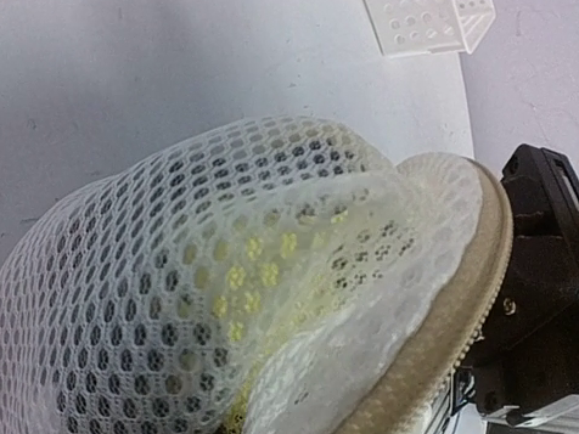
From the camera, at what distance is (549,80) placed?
0.569m

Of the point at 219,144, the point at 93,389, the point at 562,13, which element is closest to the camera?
the point at 93,389

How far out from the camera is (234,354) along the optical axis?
0.080 meters

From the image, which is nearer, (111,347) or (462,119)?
(111,347)

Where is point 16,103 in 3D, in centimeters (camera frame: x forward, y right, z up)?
(12.3, -9.7, 4.2)

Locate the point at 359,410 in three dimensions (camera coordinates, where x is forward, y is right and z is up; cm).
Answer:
(5.8, 1.1, -2.9)

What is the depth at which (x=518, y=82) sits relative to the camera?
0.596 m

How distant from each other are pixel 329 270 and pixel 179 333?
32 millimetres

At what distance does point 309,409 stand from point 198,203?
0.048m

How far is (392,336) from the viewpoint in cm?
6.3

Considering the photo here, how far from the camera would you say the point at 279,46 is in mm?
242

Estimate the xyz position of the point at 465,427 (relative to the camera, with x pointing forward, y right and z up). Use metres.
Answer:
(0.636, 0.323, -0.370)

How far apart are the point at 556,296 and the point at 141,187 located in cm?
12.2

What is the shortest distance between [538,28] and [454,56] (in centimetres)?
16.6

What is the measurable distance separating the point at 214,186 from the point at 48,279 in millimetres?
50

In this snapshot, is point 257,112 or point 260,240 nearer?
point 260,240

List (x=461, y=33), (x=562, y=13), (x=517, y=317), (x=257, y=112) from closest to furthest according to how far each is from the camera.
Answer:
(x=517, y=317) → (x=257, y=112) → (x=461, y=33) → (x=562, y=13)

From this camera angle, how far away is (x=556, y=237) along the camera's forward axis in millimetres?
121

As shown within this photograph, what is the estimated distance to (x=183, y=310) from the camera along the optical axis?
0.079 meters

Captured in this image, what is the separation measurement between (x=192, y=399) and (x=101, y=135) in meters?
0.116

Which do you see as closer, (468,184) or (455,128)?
(468,184)

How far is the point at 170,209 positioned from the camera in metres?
0.088

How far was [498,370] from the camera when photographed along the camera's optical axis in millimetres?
141
